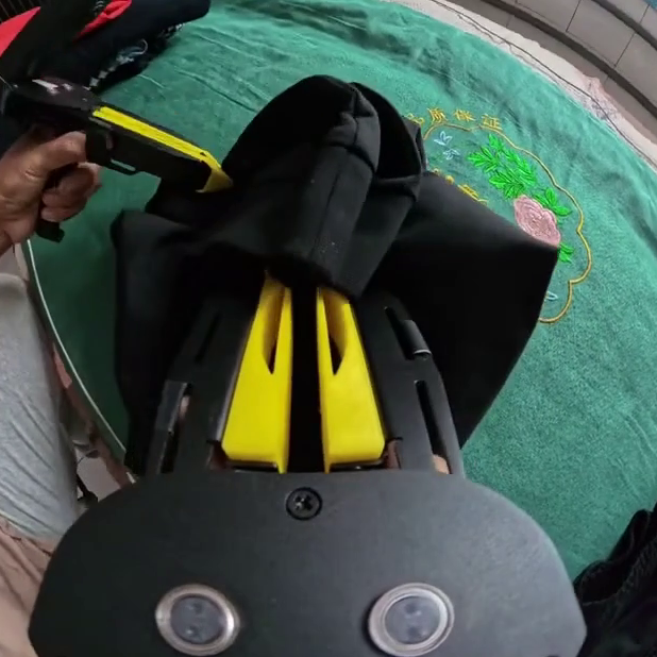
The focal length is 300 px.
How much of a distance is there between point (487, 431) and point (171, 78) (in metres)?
0.62

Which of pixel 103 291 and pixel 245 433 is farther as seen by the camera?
pixel 103 291

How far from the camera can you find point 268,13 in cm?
37.6

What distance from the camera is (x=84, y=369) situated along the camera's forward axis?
8.96 inches

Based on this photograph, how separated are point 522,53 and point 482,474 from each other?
731 millimetres

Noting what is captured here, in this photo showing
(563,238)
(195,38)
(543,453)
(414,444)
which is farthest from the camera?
(195,38)

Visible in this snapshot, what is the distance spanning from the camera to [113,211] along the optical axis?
10.37 inches

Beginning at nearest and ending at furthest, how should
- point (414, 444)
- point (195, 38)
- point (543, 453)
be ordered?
1. point (414, 444)
2. point (543, 453)
3. point (195, 38)

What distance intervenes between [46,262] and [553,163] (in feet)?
2.18

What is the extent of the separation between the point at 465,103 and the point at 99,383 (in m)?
0.55

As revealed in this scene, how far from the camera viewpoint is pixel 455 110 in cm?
31.2

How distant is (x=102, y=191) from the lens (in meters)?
0.27

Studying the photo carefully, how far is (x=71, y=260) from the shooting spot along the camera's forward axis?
0.825ft

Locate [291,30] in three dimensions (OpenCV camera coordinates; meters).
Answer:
(-0.061, -0.528, 0.357)

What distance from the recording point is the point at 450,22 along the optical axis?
14.70 inches

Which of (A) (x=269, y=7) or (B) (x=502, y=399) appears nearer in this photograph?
(B) (x=502, y=399)

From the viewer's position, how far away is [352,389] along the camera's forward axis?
0.08 metres

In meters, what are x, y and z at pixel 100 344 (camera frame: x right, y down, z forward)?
(-0.212, 0.024, 0.232)

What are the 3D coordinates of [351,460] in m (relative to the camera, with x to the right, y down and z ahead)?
(0.005, 0.030, 0.066)

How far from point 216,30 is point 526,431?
77.7 centimetres

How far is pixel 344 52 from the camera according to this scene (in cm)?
33.8

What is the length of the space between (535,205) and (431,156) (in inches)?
5.39

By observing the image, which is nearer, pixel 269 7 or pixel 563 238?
pixel 563 238
